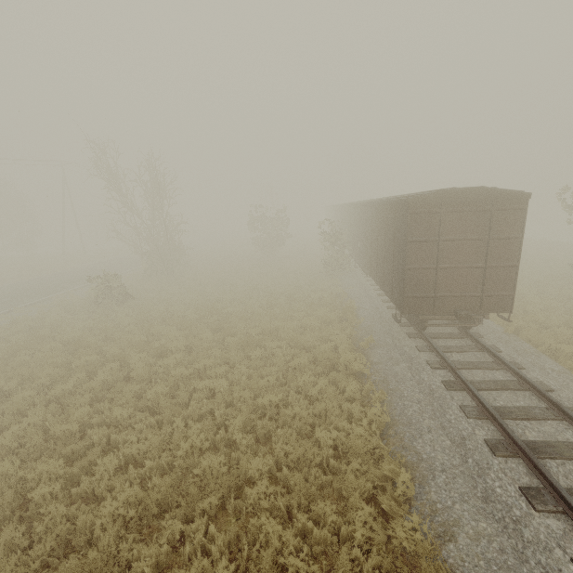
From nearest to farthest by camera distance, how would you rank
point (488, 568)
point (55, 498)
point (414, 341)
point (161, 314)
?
1. point (488, 568)
2. point (55, 498)
3. point (414, 341)
4. point (161, 314)

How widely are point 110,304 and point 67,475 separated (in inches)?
503

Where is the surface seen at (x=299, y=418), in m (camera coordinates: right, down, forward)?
(0.34, 3.46, 7.86)

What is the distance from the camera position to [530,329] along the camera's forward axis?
11.5m

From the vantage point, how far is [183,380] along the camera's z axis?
30.9 feet

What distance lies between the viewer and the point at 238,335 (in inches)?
486

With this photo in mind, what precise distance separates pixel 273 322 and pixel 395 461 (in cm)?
795

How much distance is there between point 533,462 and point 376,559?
10.5 feet

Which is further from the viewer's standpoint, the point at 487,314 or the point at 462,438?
the point at 487,314

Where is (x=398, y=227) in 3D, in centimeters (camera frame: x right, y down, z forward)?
(376, -199, 989)

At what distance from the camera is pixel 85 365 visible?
405 inches

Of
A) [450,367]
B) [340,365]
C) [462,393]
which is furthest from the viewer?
[340,365]

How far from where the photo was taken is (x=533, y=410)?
6636 millimetres

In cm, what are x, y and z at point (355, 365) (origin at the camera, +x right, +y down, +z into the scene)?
(207, 237, 896)

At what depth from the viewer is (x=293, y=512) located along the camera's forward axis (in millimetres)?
5174

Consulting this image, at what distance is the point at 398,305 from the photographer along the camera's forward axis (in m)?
10.1

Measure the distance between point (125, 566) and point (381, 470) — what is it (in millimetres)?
4565

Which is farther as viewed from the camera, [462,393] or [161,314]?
[161,314]

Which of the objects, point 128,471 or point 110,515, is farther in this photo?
point 128,471

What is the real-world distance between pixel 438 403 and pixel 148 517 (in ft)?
21.4
